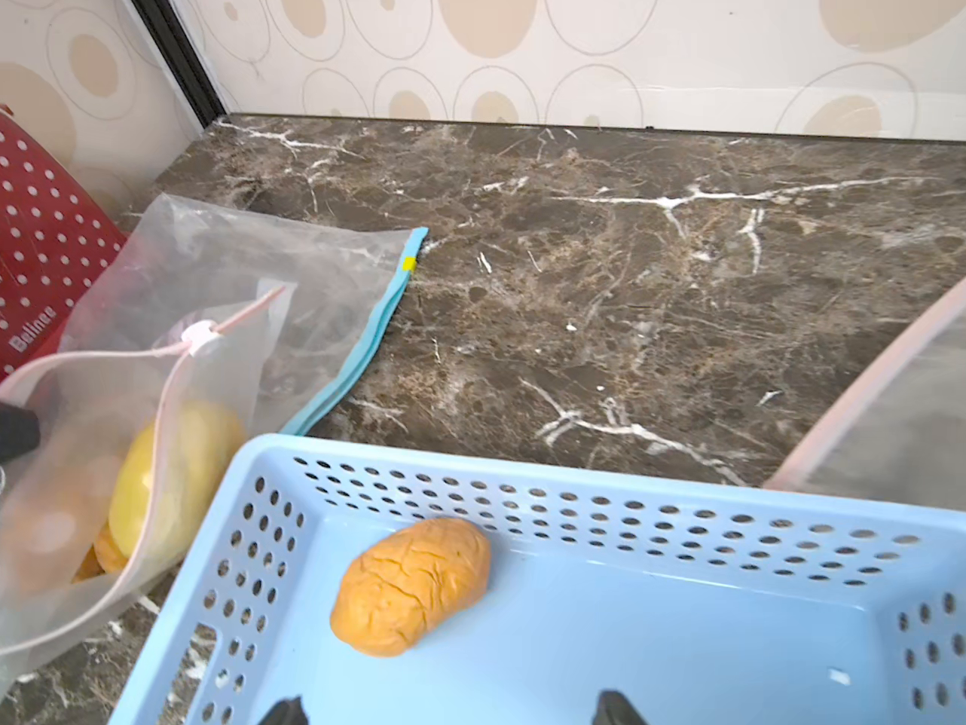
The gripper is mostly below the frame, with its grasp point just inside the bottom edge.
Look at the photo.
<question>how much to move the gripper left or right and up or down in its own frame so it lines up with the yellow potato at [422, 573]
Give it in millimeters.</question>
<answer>Go 14 millimeters to the left and 80 millimeters down.</answer>
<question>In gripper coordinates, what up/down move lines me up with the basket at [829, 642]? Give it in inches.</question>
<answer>The up/down move of the end effector in its own frame that lines it up with the basket at [829, 642] is 4.1 inches down.</answer>
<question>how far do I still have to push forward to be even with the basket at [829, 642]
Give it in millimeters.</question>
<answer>115 millimeters ahead.</answer>
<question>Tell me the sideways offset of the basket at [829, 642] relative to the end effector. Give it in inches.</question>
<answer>7.2 inches to the right, roughly.</answer>
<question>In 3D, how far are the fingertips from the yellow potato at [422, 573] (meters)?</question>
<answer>roughly 0.154 meters</answer>
